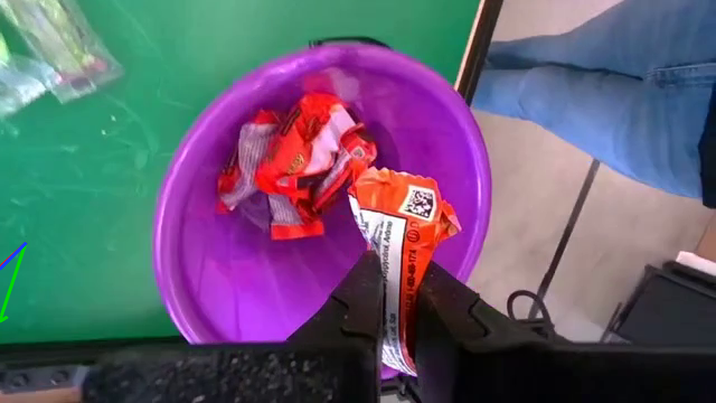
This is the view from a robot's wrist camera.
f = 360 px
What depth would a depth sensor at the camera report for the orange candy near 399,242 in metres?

0.088

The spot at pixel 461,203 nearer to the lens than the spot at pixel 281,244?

Yep

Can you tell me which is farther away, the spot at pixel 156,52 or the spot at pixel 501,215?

spot at pixel 501,215

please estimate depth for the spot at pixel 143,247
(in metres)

0.254

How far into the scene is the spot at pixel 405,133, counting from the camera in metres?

0.204

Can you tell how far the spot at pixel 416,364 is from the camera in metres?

0.089

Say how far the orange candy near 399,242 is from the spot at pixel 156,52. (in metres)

0.217

